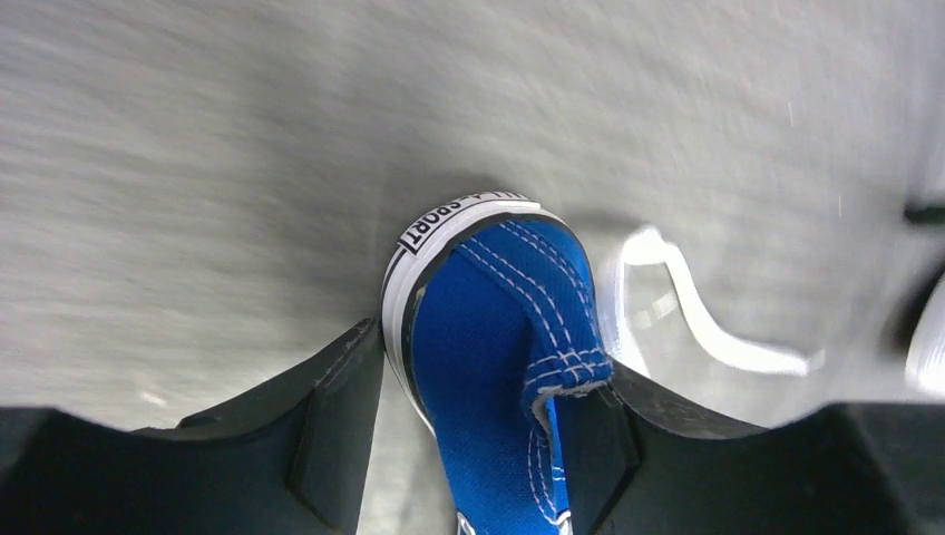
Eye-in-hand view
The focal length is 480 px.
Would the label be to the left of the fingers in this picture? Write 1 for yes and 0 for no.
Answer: 1
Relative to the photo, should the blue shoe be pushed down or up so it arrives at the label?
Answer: up
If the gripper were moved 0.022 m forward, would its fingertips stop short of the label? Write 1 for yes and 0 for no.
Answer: 0
